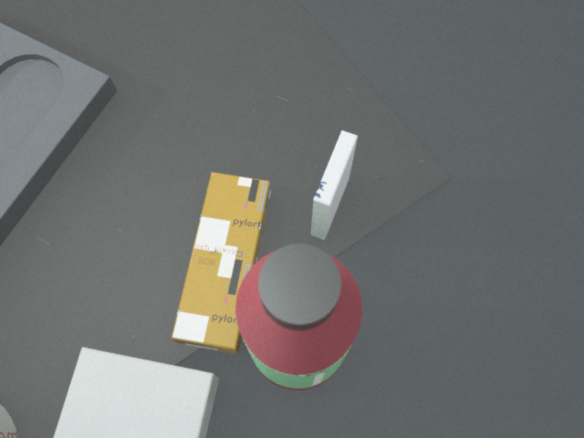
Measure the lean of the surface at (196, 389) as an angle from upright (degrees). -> 90
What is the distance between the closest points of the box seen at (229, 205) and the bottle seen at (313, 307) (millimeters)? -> 5
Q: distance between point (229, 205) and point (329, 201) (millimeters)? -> 69
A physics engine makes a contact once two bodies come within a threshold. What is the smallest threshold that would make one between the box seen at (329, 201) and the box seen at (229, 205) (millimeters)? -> 29
